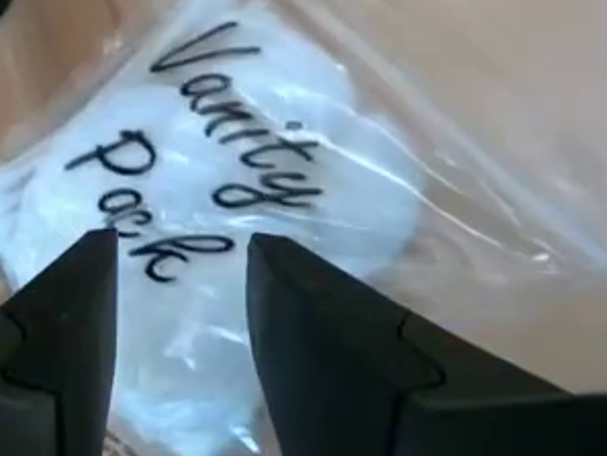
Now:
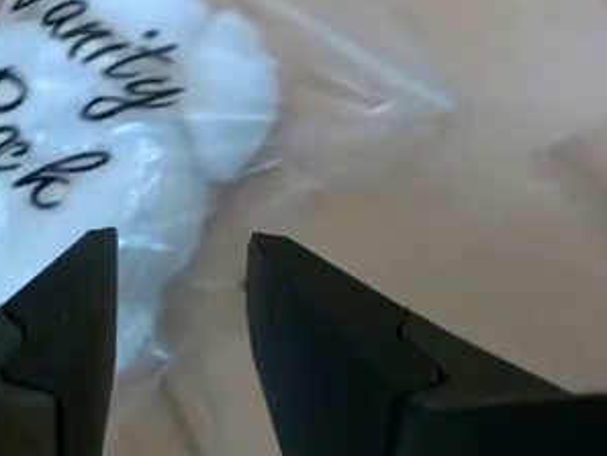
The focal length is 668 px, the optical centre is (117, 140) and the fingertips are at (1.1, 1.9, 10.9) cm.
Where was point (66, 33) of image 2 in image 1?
[204, 108]
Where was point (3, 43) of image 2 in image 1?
[136, 104]
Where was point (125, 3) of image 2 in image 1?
[270, 87]
